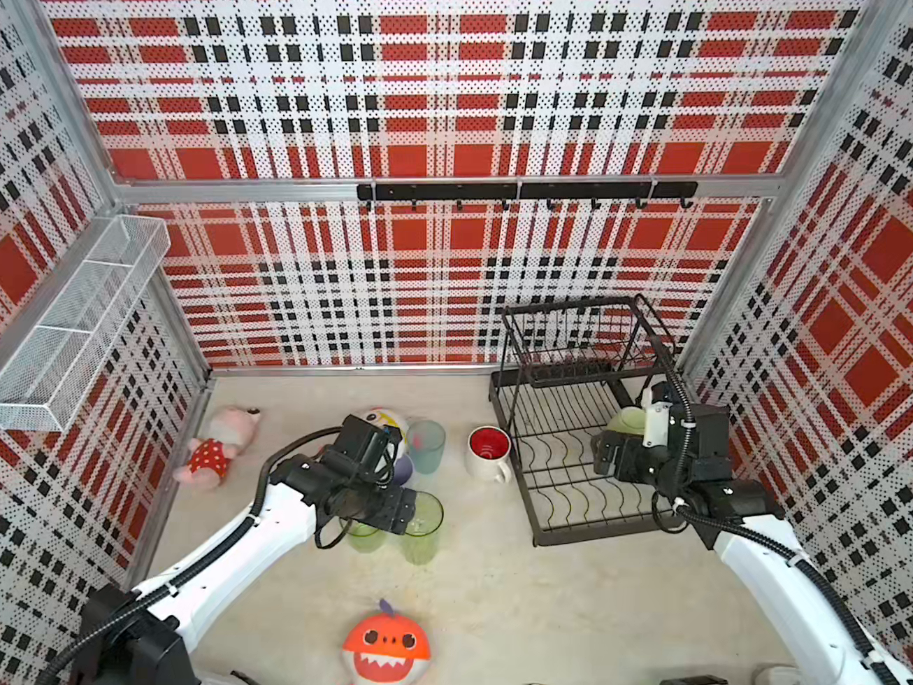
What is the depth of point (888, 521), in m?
0.739
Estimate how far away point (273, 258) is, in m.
1.047
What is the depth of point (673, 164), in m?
0.896
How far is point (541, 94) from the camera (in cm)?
81.3
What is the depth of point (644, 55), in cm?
77.0
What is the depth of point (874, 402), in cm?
75.2
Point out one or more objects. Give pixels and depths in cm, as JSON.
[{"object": "orange shark plush", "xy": [383, 654], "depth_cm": 76.6}, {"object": "pink pig plush red dress", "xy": [211, 455], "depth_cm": 100.5}, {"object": "teal translucent plastic cup", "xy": [426, 441], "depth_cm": 103.4}, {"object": "white mug red inside", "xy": [488, 447], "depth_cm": 106.4}]
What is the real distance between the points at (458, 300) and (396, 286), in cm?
14.4
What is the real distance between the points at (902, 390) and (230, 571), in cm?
89.7
